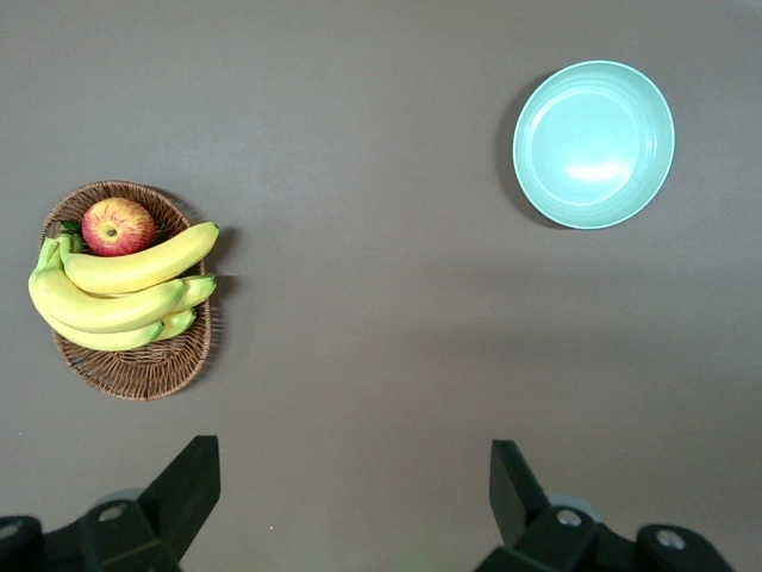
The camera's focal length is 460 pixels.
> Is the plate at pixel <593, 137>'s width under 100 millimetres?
no
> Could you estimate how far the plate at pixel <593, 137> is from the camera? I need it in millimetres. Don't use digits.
five hundred seventy-five millimetres
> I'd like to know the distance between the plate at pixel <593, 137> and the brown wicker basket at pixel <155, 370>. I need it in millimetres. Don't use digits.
six hundred forty millimetres
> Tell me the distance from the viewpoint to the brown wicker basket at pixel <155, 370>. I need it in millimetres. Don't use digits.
six hundred eight millimetres
